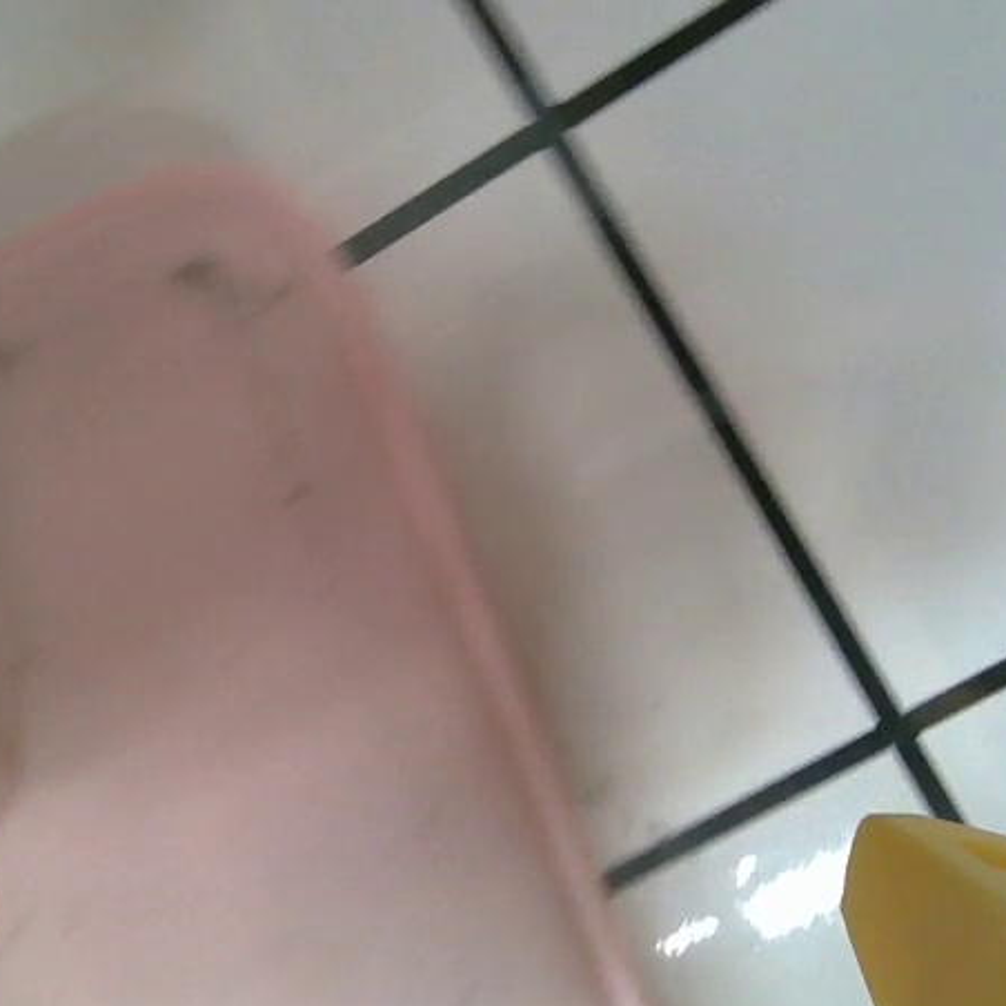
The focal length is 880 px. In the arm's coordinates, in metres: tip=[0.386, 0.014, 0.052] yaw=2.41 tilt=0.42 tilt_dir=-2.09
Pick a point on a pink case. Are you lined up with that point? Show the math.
Pink case: pixel (90, 550)
Where the gripper would land: (435, 756)
Error right in the image ≈ -0.051 m
Error up in the image ≈ 0.032 m
Image right, in the arm's axes = (cos(yaw), sin(yaw)) = (cos(2.41), sin(2.41)) = (-0.744, 0.668)
Image up, in the arm's axes = (-sin(yaw), cos(yaw)) = (-0.668, -0.744)
Move = error right × image right + error up × image up = -0.051 × (-0.744, 0.668) + 0.032 × (-0.668, -0.744) = (0.017, -0.058) m
Goal = tip + move = (0.386, 0.014) + (0.017, -0.058) = (0.403, -0.044) m
Length of the move = √(0.017² + (-0.058)²) = 0.060 m
Lined up (within 0.02 m)? 0.060 ≥ 0.02, so no
